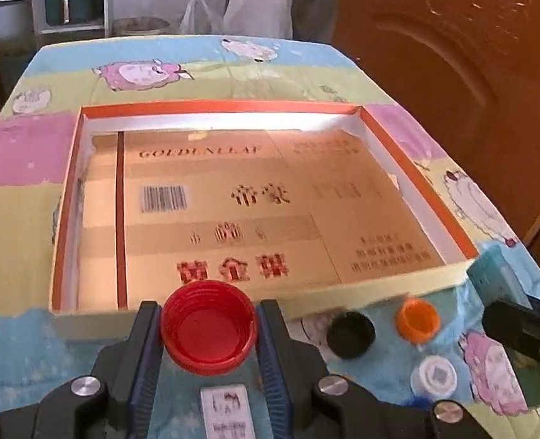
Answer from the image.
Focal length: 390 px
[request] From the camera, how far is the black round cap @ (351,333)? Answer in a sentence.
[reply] Along the camera's viewing axis, the black round cap @ (351,333) is 23.5 centimetres out.
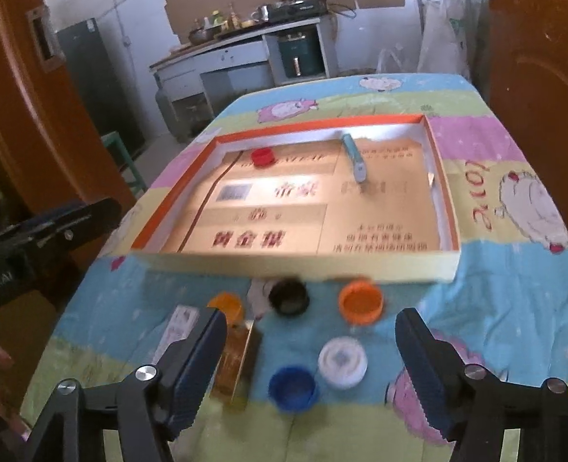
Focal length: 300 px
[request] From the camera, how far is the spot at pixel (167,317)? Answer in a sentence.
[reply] Along the camera's viewing axis, the spot at pixel (167,317) is 24.8 centimetres out.
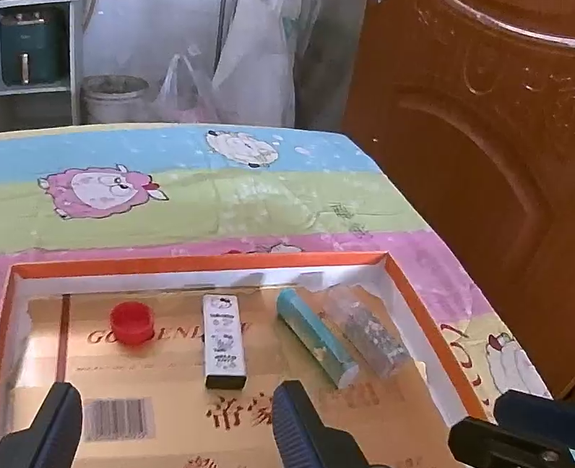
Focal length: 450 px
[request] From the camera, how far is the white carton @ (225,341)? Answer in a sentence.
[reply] Along the camera's viewing axis, the white carton @ (225,341) is 27.9 centimetres out.
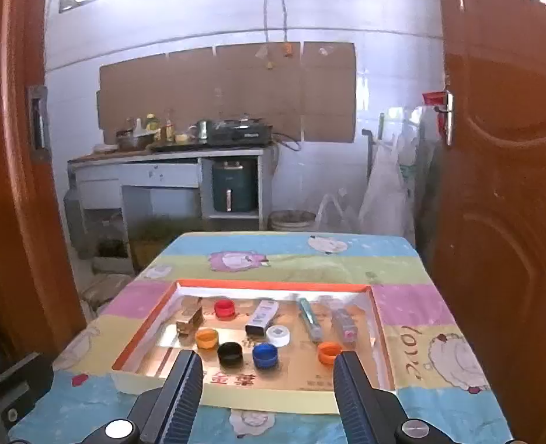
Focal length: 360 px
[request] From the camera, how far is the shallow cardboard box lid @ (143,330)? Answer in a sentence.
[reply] Along the camera's viewing axis, the shallow cardboard box lid @ (143,330) is 42.4 centimetres out.
